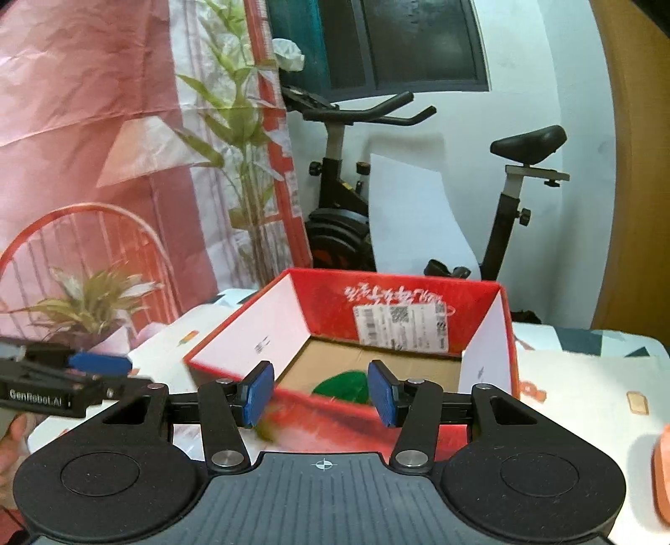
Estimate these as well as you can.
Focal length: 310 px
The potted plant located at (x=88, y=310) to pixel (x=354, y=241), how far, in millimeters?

829 millimeters.

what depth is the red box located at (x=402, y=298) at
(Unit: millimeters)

406 millimeters.

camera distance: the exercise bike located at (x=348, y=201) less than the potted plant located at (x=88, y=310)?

No.

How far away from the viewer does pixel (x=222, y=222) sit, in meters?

0.729 meters.

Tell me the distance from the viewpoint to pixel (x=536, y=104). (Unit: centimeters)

76.2 centimeters.

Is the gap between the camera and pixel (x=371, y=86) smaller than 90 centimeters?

No.

